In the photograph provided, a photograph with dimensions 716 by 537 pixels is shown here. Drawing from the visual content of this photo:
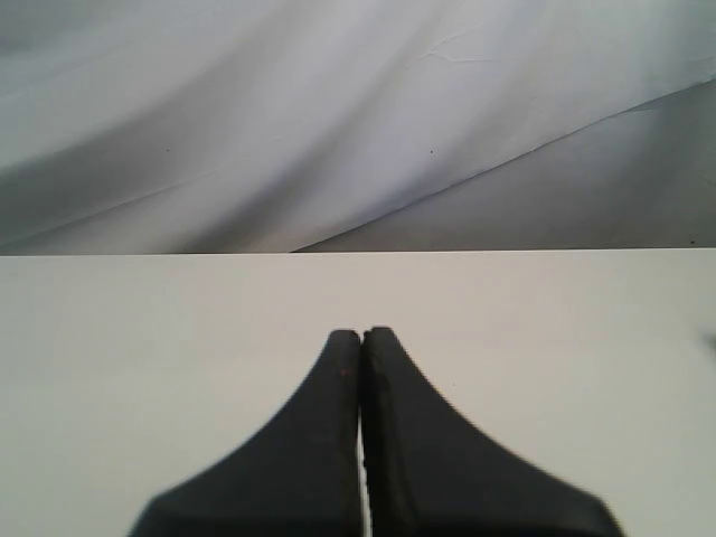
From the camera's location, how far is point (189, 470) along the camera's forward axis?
0.379 metres

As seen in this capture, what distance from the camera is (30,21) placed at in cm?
84.7

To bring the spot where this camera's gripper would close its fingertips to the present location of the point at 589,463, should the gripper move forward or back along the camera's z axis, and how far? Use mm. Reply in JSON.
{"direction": "forward", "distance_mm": 262}

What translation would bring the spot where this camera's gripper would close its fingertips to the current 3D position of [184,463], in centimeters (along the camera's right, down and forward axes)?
(-12.1, 12.1, 26.6)

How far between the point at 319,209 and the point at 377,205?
0.102 metres

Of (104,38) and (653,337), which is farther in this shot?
(104,38)

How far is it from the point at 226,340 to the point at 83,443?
15.1cm

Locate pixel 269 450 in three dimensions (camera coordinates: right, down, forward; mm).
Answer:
(-11, 26, 70)

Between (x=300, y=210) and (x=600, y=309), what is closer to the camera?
(x=600, y=309)

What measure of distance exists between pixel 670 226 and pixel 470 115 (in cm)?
43.0

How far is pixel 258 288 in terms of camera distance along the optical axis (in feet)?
2.033

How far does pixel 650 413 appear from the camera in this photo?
427mm

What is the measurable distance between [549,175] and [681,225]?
0.888 ft

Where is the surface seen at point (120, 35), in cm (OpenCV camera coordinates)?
(-36.0, -31.8, 85.0)

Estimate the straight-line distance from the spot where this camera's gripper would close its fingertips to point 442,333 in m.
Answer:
0.423

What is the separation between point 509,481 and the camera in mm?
61

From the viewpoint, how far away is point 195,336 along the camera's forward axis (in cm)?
53.2

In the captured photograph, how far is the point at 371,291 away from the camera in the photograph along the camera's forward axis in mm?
612

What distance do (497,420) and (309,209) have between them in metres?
0.596

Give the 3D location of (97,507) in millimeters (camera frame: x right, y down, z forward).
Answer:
(-163, 167, 352)

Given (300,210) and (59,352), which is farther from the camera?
(300,210)

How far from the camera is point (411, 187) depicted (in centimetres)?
94.8

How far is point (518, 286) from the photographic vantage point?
617 mm

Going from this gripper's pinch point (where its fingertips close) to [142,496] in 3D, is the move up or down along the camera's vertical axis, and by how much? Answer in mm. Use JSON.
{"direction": "down", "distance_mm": 132}

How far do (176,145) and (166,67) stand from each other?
120mm

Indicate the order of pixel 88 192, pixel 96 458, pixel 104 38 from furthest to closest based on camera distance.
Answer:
pixel 88 192
pixel 104 38
pixel 96 458

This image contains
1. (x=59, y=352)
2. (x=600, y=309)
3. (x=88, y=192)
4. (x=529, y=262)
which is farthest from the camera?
(x=88, y=192)
